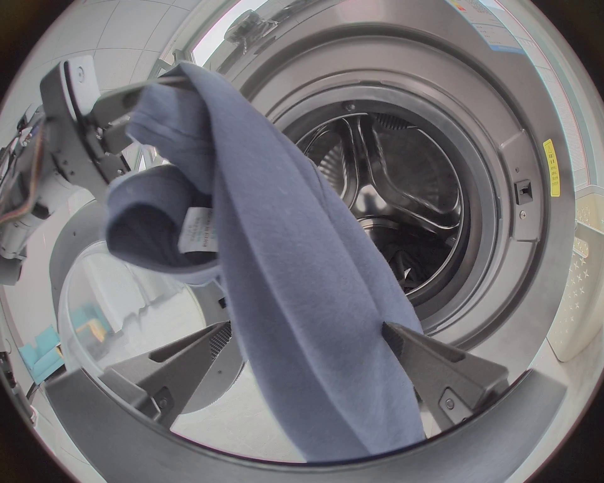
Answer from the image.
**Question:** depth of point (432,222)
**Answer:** 35.0 centimetres.

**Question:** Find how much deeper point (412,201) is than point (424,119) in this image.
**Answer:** 25.5 centimetres.

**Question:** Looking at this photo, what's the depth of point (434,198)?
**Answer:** 33.0 centimetres.

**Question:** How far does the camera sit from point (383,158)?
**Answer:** 35.0 centimetres.

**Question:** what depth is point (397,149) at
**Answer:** 33.2 centimetres.

